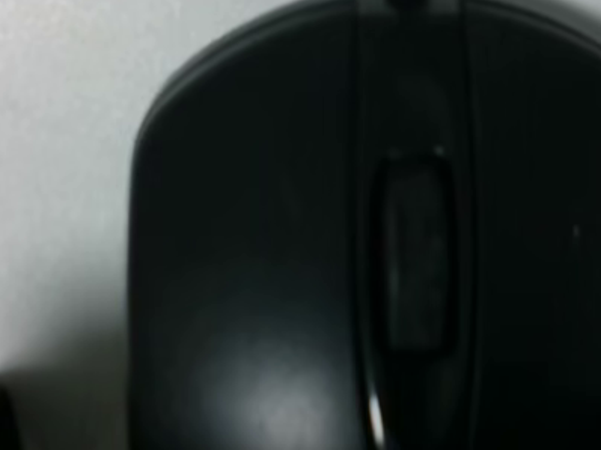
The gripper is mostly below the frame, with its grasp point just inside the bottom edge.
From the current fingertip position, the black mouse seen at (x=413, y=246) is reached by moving 2 mm to the right, 37 mm up and 17 mm back.
